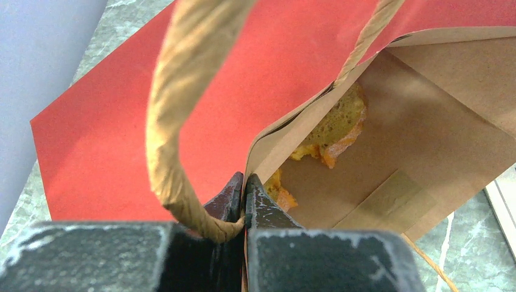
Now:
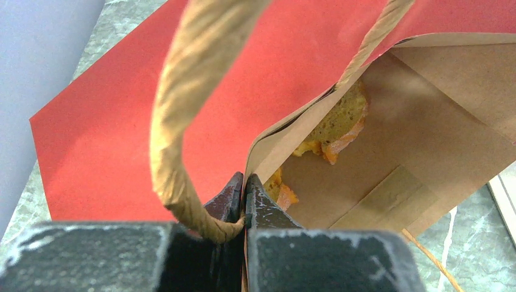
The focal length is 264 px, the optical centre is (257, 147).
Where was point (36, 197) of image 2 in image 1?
[34, 199]
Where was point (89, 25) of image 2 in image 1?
[90, 28]
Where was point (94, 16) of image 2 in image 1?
[94, 19]
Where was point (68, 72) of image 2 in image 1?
[68, 74]
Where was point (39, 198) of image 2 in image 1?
[37, 200]
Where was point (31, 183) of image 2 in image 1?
[30, 185]
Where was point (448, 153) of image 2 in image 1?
[446, 159]
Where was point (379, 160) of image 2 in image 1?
[377, 166]
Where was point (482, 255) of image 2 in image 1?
[479, 260]
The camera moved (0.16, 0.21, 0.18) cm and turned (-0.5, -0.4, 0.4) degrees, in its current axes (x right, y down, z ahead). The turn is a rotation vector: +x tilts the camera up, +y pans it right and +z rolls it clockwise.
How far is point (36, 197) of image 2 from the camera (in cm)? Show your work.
Same point in image 1: (34, 199)
Lens distortion: small
Without the rotation = (34, 199) rotated by (0.5, 0.4, -0.4) degrees = (38, 198)
Disparity in x = 38 - 36 = 2 px, too small to triangulate
Depth by eye ~ 34.2 cm
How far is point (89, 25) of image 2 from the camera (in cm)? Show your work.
Same point in image 1: (90, 28)
Lens distortion: small
Without the rotation = (90, 28) rotated by (0.5, 0.4, -0.4) degrees = (91, 27)
Disparity in x = 91 - 89 = 2 px, too small to triangulate
Depth by eye ~ 38.2 cm
